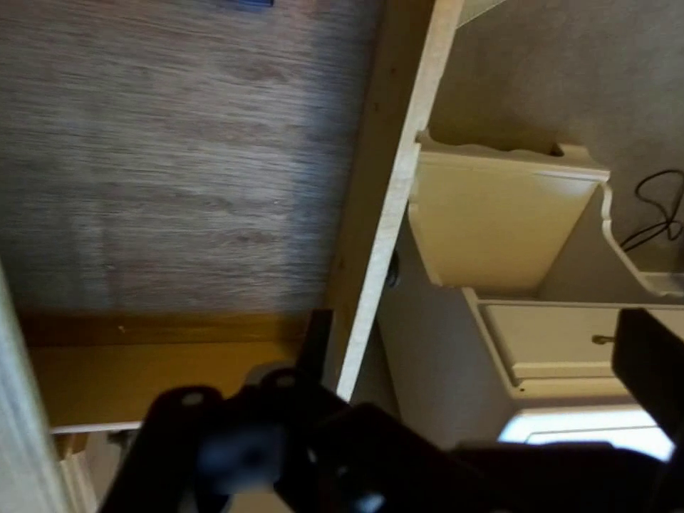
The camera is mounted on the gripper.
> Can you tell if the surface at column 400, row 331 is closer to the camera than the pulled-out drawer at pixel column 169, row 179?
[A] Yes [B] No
[B] No
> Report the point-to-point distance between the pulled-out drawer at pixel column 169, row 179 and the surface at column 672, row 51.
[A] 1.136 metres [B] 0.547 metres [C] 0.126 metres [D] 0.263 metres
[A] 1.136 metres
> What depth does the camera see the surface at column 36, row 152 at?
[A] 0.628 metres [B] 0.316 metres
[B] 0.316 metres
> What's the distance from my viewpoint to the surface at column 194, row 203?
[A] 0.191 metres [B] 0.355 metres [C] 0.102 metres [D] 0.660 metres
[B] 0.355 metres
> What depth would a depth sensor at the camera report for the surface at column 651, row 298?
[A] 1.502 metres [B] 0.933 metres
[B] 0.933 metres
